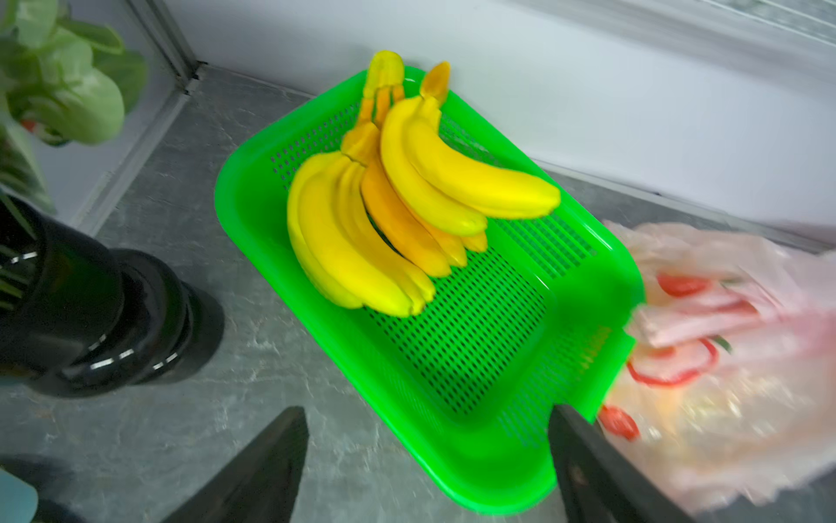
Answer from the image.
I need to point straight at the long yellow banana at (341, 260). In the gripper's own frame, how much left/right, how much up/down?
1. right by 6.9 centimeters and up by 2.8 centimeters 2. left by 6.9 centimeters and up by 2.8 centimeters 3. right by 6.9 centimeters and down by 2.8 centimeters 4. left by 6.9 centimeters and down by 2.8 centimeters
4. left by 6.9 centimeters and down by 2.8 centimeters
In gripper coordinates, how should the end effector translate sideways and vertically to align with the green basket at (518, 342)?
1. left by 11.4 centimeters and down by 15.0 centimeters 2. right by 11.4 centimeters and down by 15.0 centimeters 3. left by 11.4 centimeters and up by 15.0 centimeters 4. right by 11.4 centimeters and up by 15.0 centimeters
2. right by 11.4 centimeters and down by 15.0 centimeters
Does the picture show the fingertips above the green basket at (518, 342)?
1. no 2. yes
1. no
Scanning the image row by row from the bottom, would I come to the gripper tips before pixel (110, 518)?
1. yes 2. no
2. no
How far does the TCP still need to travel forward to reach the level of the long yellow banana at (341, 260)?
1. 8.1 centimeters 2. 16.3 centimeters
2. 16.3 centimeters
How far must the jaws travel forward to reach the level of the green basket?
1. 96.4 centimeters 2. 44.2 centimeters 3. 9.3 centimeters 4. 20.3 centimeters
4. 20.3 centimeters
